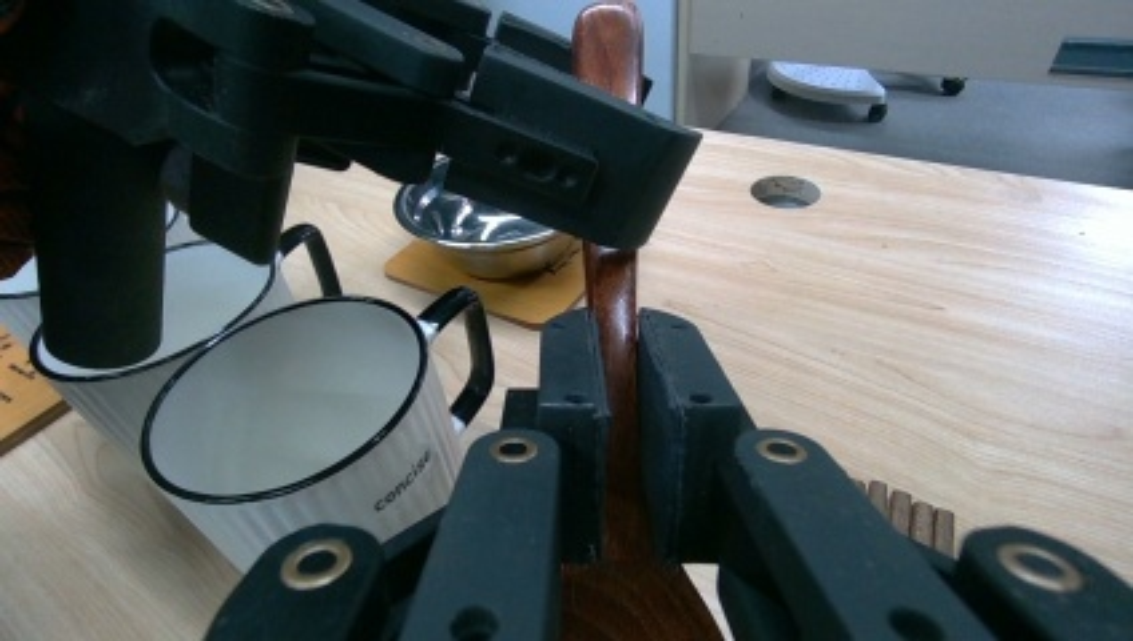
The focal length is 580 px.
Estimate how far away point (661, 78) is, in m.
1.592
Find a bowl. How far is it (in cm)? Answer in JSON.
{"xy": [498, 247], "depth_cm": 32.2}
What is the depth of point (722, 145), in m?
0.498
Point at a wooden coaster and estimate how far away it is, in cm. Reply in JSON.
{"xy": [530, 300], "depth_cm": 35.3}
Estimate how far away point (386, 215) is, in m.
0.458
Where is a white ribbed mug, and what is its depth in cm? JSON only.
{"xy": [300, 434], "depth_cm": 22.0}
